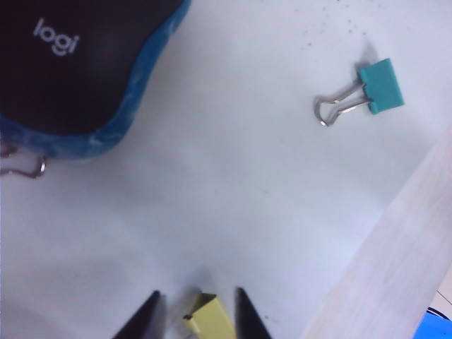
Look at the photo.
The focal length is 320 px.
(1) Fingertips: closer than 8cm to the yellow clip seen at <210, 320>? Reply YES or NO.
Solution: YES.
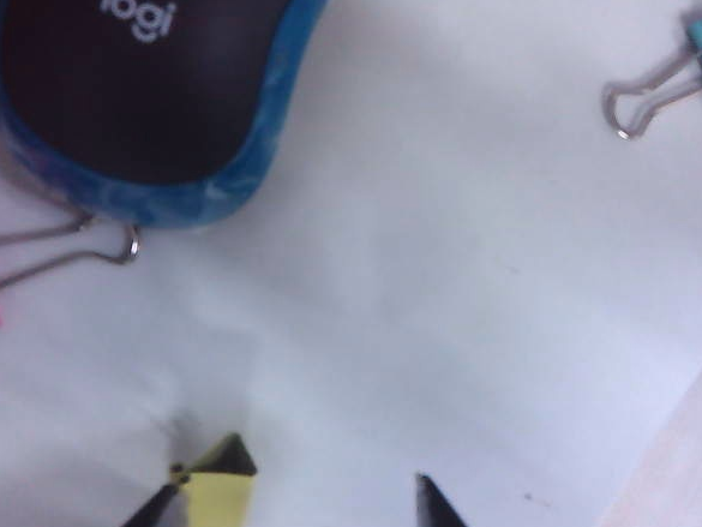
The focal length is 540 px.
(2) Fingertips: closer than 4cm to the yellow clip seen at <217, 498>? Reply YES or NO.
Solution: YES.
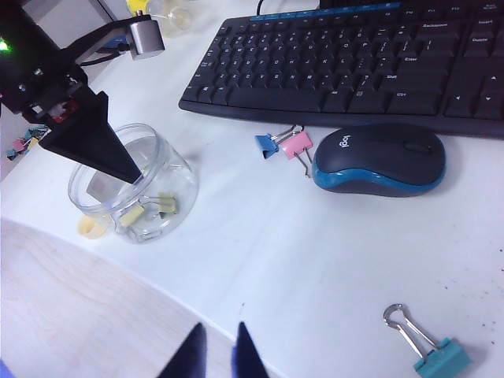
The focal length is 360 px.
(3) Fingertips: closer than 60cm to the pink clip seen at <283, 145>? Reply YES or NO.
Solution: YES.
